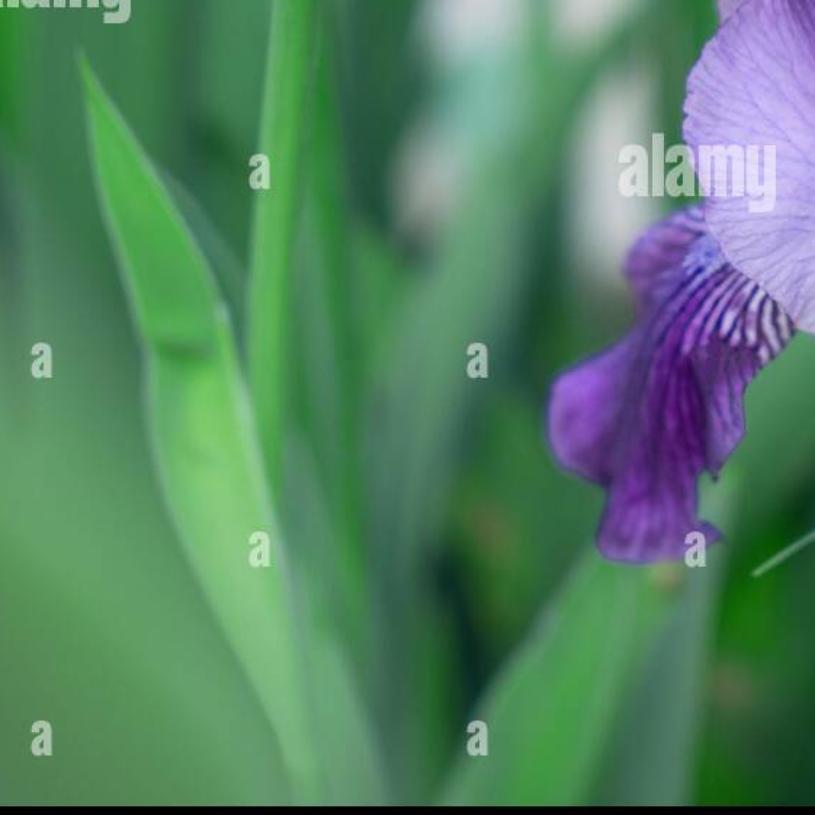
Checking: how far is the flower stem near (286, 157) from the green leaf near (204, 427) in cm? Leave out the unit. 5.0
